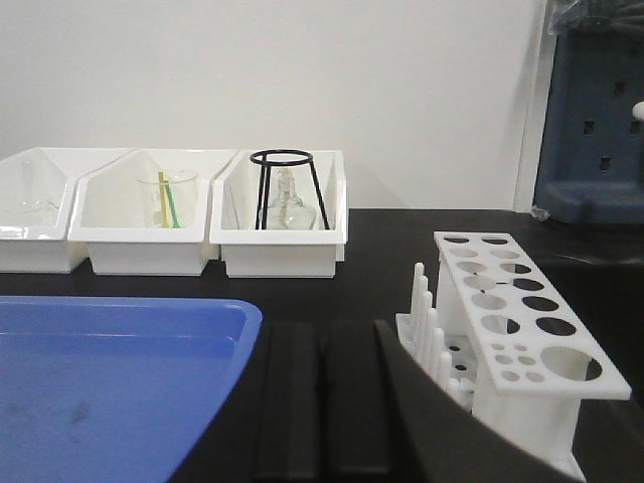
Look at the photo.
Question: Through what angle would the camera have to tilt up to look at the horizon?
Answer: 22 deg.

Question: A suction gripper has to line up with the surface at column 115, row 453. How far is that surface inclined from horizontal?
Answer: 1 deg.

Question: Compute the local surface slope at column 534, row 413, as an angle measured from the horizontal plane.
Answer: 89 deg.

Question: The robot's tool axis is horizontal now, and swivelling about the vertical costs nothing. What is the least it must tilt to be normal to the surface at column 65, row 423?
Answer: 90 deg.

